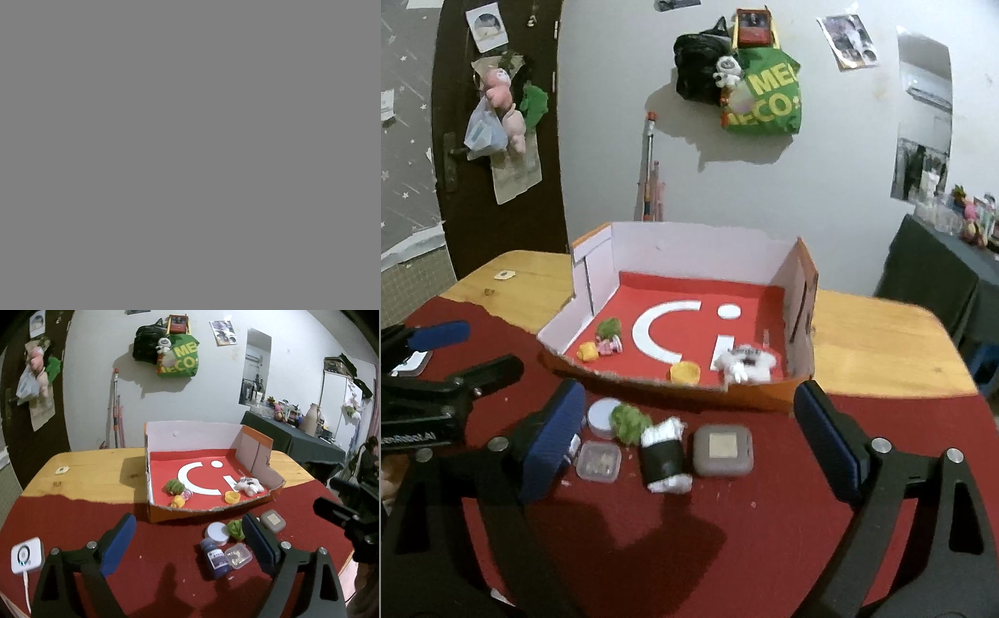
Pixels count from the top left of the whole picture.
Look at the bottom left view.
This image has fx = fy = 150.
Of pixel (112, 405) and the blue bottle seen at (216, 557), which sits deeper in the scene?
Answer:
pixel (112, 405)
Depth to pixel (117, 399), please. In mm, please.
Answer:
1067 mm
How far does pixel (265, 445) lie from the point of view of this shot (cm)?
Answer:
32.7 cm
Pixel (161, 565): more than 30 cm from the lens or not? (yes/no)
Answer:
no
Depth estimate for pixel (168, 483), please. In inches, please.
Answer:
11.0 in
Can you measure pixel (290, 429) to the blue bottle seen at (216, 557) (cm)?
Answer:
119.6 cm
